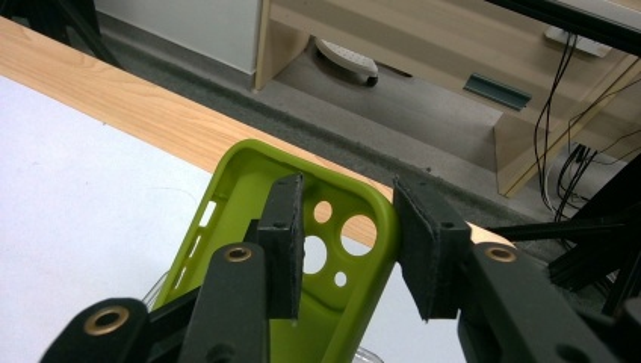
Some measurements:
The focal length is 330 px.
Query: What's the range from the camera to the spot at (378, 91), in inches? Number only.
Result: 69.7
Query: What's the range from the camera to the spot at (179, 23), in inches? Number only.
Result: 55.1
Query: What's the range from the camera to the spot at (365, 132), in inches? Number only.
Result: 58.7
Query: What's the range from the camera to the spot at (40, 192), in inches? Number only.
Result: 8.8
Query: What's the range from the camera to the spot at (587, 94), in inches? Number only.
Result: 40.7
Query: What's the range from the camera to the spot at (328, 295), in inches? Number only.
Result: 4.4
